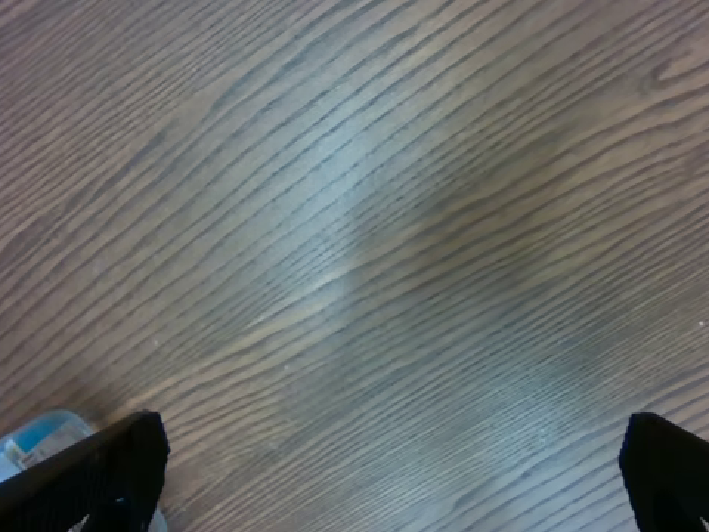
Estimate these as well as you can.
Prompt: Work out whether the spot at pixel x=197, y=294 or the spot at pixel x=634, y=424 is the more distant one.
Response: The spot at pixel x=197, y=294

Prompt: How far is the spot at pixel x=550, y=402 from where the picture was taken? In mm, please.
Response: 282 millimeters

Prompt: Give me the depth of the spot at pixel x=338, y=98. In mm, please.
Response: 260 millimeters

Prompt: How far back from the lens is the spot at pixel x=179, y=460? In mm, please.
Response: 315 millimeters

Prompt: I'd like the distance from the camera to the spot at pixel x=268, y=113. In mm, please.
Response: 266 millimeters

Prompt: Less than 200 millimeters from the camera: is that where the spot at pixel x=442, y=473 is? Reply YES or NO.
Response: NO

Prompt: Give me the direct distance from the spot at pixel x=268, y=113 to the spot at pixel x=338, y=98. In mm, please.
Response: 40 millimeters

